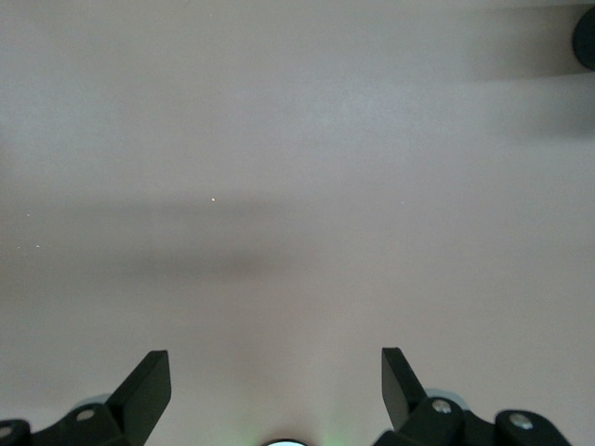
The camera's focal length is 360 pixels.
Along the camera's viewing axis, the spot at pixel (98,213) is 597 mm out.
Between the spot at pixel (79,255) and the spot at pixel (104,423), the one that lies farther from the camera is the spot at pixel (79,255).
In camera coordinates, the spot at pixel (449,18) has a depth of 537 mm.
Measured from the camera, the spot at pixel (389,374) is 139 mm away.
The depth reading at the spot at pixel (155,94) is 559 mm.
